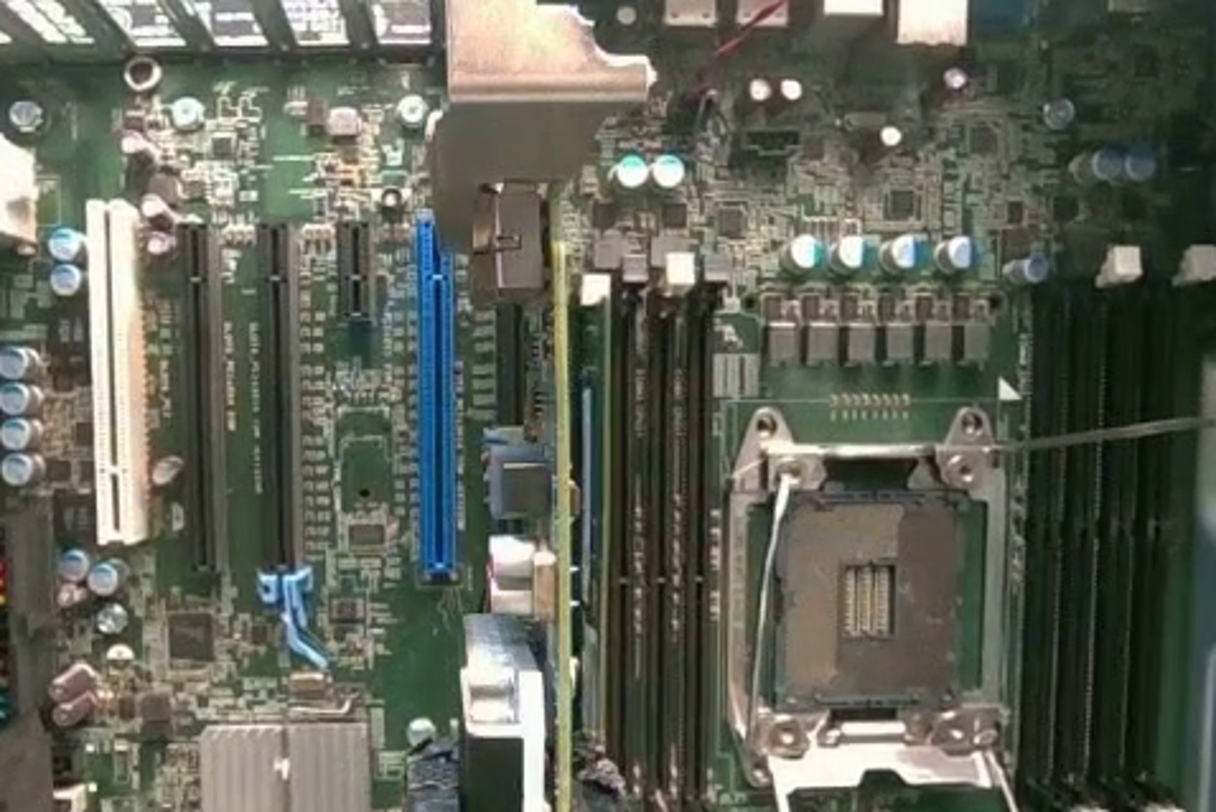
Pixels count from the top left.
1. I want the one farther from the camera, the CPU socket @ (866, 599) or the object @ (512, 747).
CPU socket
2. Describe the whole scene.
A green circuit board fills the view, covered with small chips and silver-topped capacitors. White, black and blue expansion slots are on the left, and a square socket in a metal frame is on the right between banks of dark memory slots. A metal bracket and a yellow-edged board seen from the side stand near the middle, and a ridged silver heatsink is at the bottom left.
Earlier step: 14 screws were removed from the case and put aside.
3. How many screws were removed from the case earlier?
14 screws were removed.
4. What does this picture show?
It shows a close view of a green computer circuit board with expansion slots, memory slots and a processor socket.
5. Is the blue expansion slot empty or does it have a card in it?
The blue expansion slot is empty.
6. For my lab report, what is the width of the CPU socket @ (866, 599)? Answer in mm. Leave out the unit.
79
